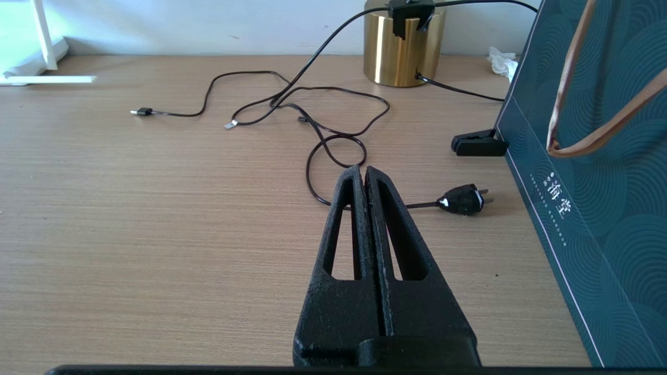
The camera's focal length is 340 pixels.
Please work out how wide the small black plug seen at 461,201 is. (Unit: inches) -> 1.2 in, roughly.
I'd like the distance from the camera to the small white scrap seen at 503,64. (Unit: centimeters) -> It's 52.9 cm away.
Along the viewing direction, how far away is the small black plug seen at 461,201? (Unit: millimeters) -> Approximately 338 mm.
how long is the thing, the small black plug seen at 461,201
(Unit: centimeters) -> Maybe 4.5 cm.
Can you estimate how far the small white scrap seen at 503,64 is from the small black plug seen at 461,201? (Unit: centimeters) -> Just about 31.5 cm.
